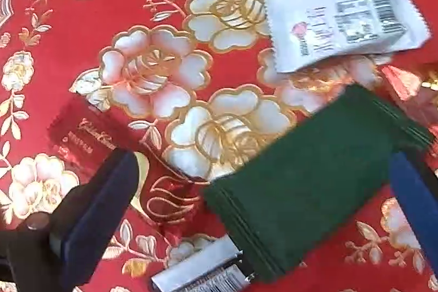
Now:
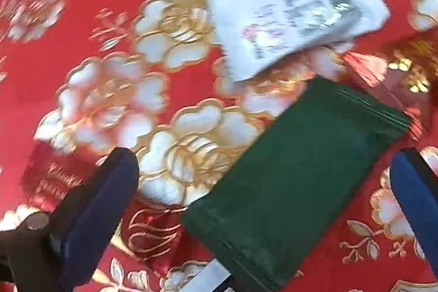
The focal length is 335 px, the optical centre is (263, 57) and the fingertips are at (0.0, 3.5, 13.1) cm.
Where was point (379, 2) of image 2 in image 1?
[422, 25]
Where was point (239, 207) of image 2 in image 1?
[259, 192]
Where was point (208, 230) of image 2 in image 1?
[224, 208]
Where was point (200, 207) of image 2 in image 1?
[221, 185]
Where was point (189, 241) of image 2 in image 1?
[206, 214]
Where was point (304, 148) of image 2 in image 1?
[333, 144]
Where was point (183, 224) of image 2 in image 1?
[202, 197]
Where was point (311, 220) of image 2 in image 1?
[324, 216]
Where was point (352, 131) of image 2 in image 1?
[377, 139]
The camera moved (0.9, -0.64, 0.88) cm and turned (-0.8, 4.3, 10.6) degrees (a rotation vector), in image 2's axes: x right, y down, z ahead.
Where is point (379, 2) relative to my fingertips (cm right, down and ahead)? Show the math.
In image 1: (422, 25)
Lens distortion: too large to triangulate
Depth ≈ 16.3 cm
Right of the camera ≈ 6.0 cm
Down from the camera ≈ -2.8 cm
From the fingertips = (right, down, depth) - fingertips = (6.0, -2.8, 16.3) - (0.0, 3.5, 13.1) = (6.0, -6.3, 3.2) cm
Between the fingers? no
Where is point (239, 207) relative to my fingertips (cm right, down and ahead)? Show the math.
In image 1: (259, 192)
Lens distortion: too large to triangulate
Depth ≈ 11.6 cm
Right of the camera ≈ -0.9 cm
Down from the camera ≈ 5.6 cm
From the fingertips = (right, down, depth) - fingertips = (-0.9, 5.6, 11.6) - (0.0, 3.5, 13.1) = (-0.9, 2.1, -1.5) cm
Between the fingers? maybe
